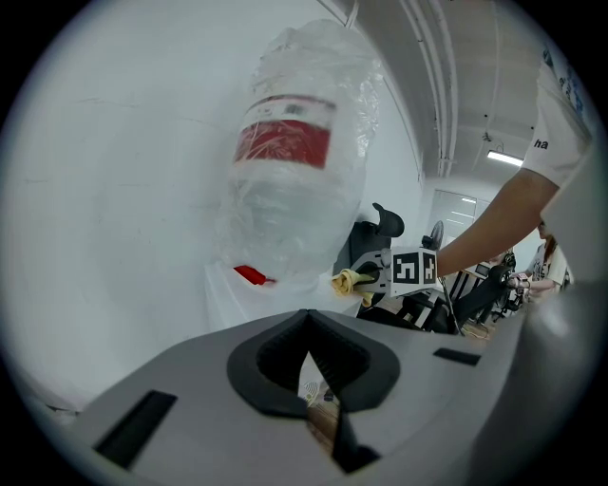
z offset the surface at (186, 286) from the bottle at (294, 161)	0.127 m
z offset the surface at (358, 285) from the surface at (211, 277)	0.074 m
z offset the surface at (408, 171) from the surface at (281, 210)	1.225 m
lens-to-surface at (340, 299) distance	0.265 m
